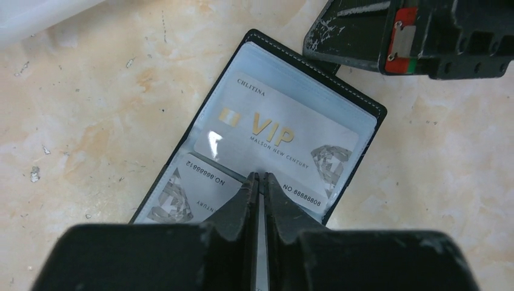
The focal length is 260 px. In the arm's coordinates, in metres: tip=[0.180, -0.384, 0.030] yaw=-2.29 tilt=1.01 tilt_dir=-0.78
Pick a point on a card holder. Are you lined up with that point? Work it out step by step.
Card holder: pixel (272, 88)
Spot straight below the gripper: (258, 179)
Offset right in the picture: about 0.006 m
Offset up in the picture: about 0.055 m
Picture right, in the arm's axes = (cos(yaw), sin(yaw)) = (cos(-2.29), sin(-2.29)) = (-0.659, -0.752)
Picture up, in the arm's axes = (-sin(yaw), cos(yaw)) = (0.752, -0.659)
Move = offset right * picture right + offset up * picture up = 0.006 * (-0.659, -0.752) + 0.055 * (0.752, -0.659) = (0.037, -0.041) m
Target = tip + move = (0.180, -0.384) + (0.037, -0.041) = (0.217, -0.425) m
Distance to move = sqrt(0.037^2 + (-0.041)^2) = 0.055 m
Lined up (within 0.02 m)? 0.055 >= 0.02, so no
